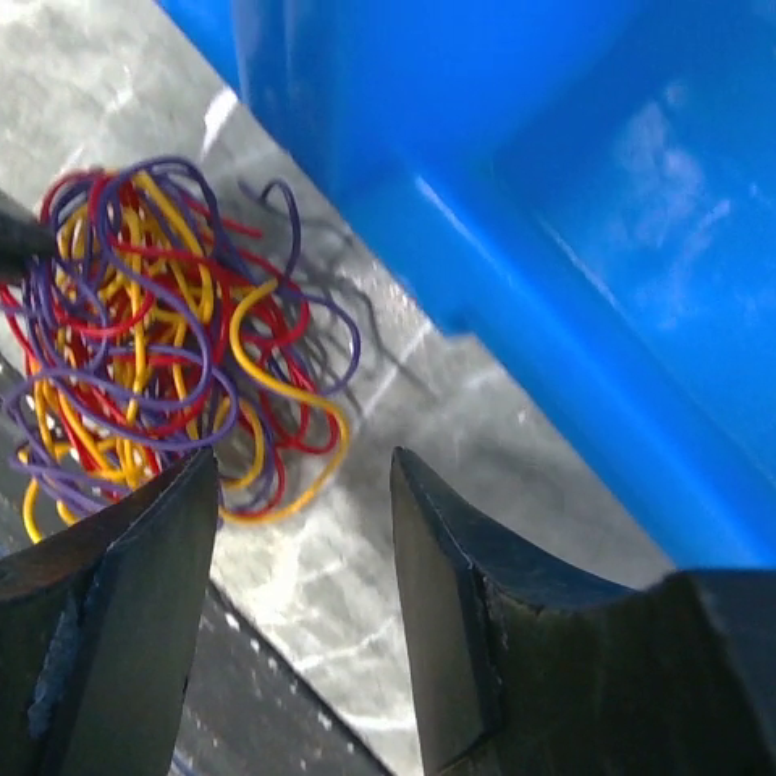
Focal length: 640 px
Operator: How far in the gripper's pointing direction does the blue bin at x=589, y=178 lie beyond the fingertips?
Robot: 4.2 cm
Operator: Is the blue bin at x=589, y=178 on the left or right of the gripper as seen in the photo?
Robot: right
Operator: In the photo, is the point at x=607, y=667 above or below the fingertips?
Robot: below
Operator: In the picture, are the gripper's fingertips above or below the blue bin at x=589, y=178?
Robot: below
